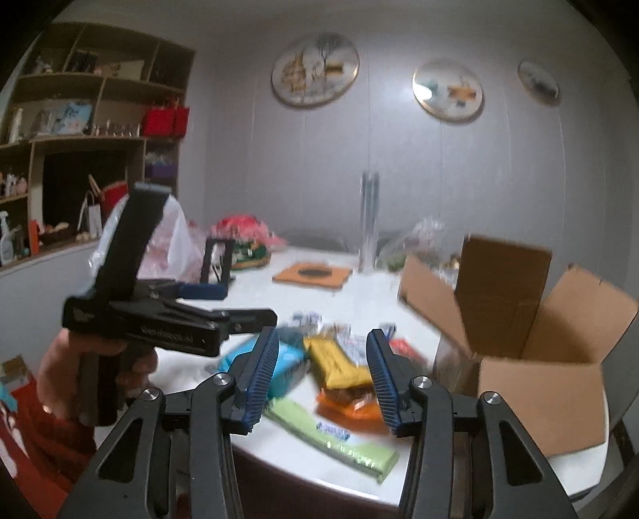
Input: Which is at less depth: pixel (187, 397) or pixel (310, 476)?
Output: Pixel (187, 397).
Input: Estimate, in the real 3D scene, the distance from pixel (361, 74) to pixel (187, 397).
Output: 158.2 cm.
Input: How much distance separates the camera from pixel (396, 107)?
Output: 107.3 cm.
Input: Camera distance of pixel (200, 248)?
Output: 60.3 cm.
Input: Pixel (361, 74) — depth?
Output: 107.7 cm.
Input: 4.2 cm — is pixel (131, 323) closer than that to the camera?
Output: No.
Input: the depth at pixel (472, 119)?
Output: 93.0 cm.
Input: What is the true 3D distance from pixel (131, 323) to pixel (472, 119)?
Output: 148.2 cm.
